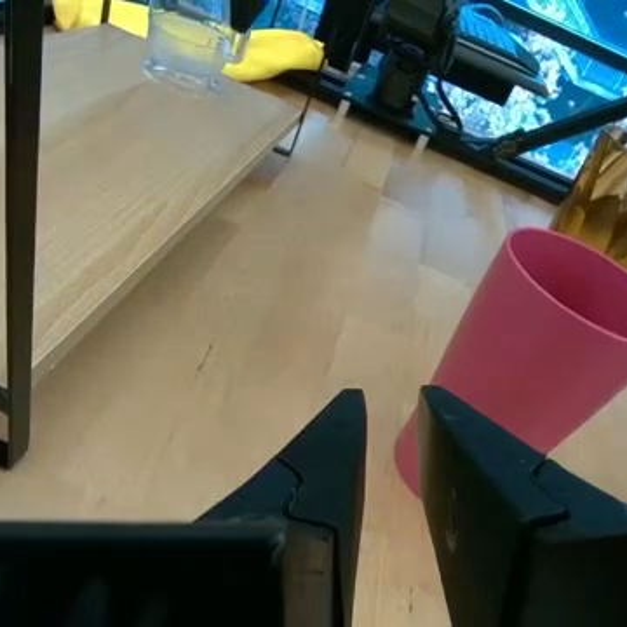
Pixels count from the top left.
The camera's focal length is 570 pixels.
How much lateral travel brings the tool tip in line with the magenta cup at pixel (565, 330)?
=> right: 7 cm
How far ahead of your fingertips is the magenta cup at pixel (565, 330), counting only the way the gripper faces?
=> 9 cm
